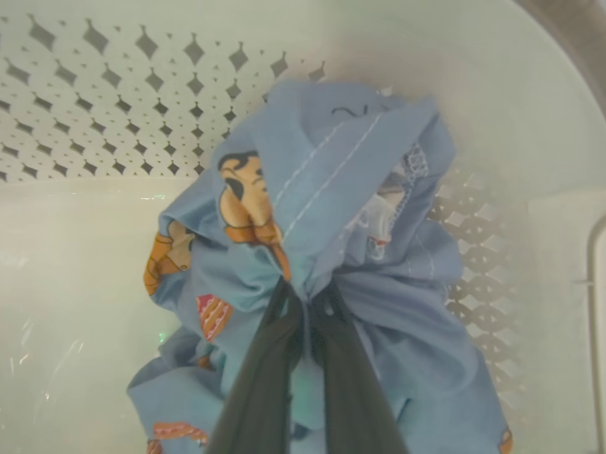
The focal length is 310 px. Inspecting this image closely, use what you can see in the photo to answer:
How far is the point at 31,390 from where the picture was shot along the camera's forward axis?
0.145 metres

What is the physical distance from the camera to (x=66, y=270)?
0.155 m

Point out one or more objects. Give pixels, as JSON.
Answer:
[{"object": "clothes", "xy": [341, 188]}, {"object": "basket", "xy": [69, 94]}]

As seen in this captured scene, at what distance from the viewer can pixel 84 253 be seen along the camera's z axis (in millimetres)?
157

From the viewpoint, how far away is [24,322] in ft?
0.482

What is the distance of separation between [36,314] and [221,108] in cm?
13.3

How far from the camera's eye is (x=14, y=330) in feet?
0.476

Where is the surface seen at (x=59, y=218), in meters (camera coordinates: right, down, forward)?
(-0.117, -0.004, 0.150)

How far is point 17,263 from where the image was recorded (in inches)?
5.79

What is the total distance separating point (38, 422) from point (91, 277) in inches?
2.77

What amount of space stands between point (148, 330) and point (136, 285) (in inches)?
0.98

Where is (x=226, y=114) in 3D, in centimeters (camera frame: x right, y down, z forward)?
(-3.0, -4.4, 12.2)

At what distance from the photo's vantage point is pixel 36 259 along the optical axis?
0.150 m

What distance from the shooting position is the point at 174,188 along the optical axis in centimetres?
16.2

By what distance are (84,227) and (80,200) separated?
1.4cm
